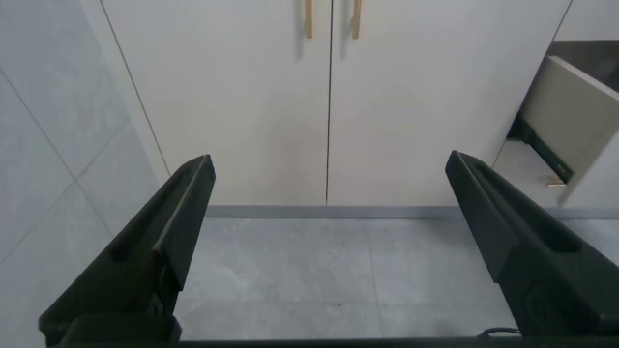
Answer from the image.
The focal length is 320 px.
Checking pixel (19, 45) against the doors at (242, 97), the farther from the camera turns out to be the doors at (242, 97).
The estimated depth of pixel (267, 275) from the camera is 35.0 inches.
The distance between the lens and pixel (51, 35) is 19.5 inches.
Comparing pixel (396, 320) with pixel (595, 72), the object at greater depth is pixel (396, 320).
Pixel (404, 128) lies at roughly 28.1 inches from the camera.
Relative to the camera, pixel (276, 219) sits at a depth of 41.1 inches.
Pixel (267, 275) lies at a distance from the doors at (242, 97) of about 19.8 inches.
